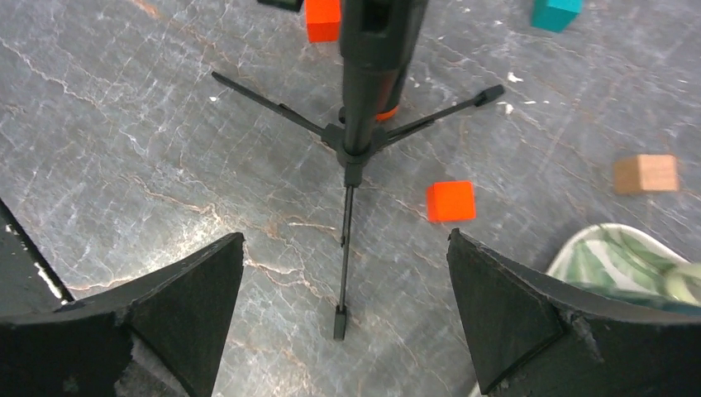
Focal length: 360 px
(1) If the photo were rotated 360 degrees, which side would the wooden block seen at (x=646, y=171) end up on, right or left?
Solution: right
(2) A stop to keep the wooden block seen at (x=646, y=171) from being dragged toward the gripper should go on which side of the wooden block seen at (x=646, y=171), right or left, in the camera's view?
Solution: left
